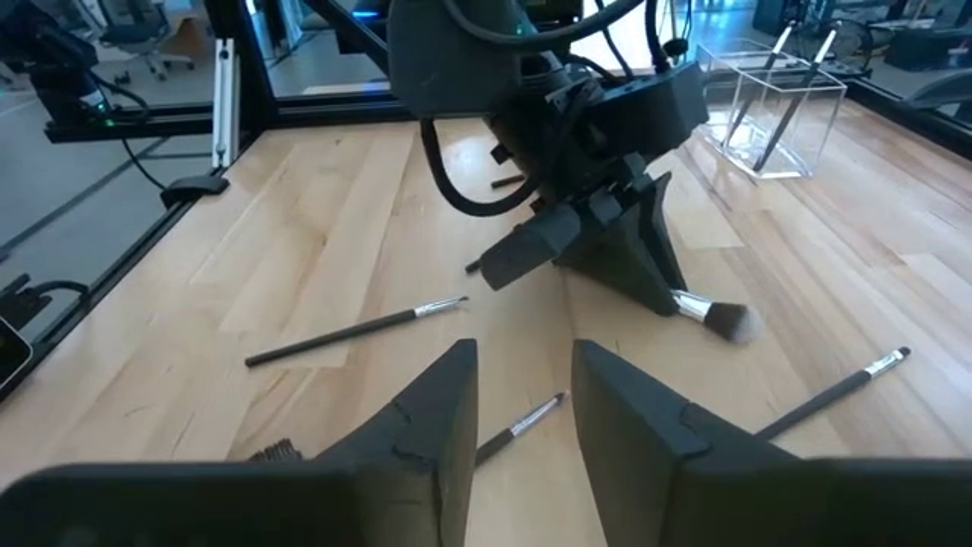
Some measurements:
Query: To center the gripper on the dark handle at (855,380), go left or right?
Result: From what I can see, right.
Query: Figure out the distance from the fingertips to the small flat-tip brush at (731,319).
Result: The fingertips are 22.5 centimetres from the small flat-tip brush at (731,319).
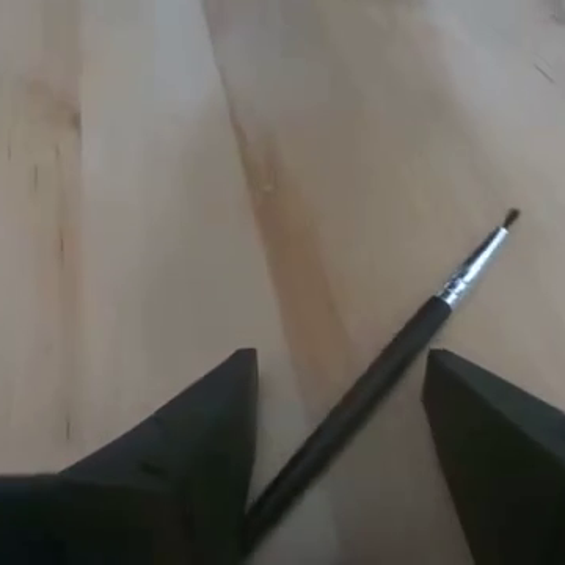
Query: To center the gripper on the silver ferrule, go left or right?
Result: From what I can see, right.
